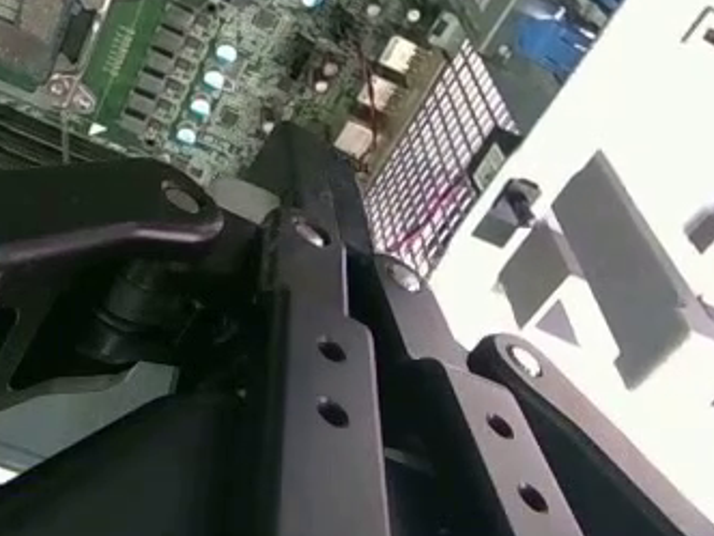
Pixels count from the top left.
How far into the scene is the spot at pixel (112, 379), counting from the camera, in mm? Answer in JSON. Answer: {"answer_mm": 110}
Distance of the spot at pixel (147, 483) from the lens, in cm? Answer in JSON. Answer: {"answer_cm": 7.6}
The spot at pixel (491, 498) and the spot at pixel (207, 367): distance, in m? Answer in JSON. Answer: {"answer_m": 0.042}
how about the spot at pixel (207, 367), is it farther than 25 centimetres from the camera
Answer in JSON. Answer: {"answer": false}
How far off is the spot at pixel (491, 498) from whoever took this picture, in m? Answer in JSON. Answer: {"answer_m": 0.086}
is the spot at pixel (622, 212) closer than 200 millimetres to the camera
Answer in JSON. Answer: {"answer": false}
